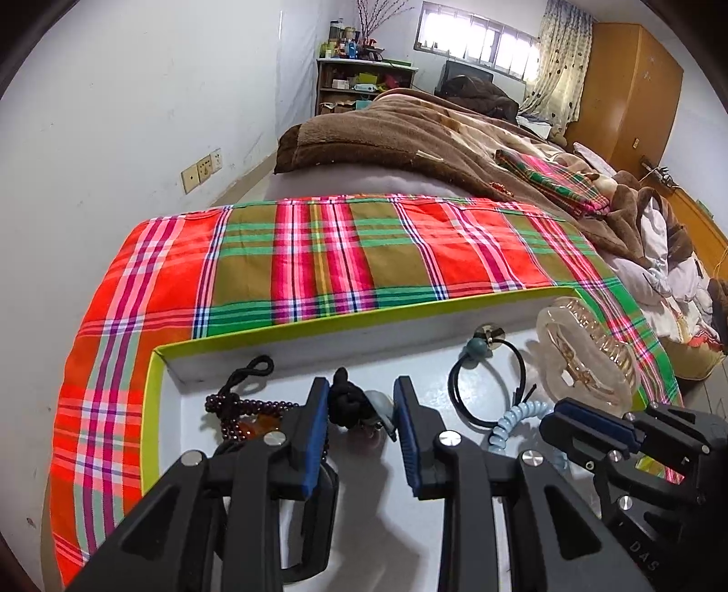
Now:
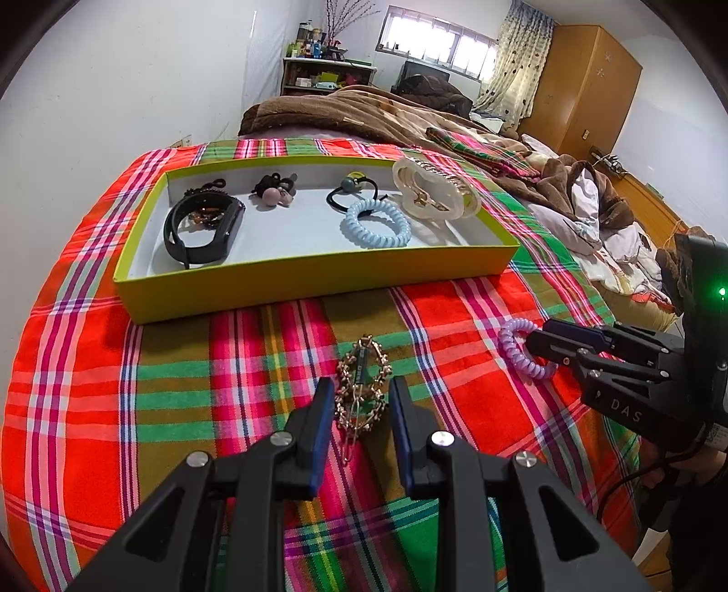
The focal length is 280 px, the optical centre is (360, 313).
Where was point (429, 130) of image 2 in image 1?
[499, 153]
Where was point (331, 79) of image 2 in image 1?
[370, 80]
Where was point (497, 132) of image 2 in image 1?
[546, 139]
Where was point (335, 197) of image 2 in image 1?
[459, 376]
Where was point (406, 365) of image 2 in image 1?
out of view
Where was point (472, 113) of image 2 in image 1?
[519, 116]
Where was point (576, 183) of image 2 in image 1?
[644, 215]
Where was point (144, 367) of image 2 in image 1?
out of view
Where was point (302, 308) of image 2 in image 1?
out of view
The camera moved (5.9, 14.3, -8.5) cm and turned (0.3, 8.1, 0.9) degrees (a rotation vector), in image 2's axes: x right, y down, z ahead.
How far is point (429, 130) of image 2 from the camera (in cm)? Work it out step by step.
Match in image 1: (499, 153)
Lens distortion: too large to triangulate
Depth ≈ 69.9 cm
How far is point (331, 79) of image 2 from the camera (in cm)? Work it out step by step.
Match in image 1: (370, 80)
Lens distortion: too large to triangulate
Depth ≈ 165.4 cm
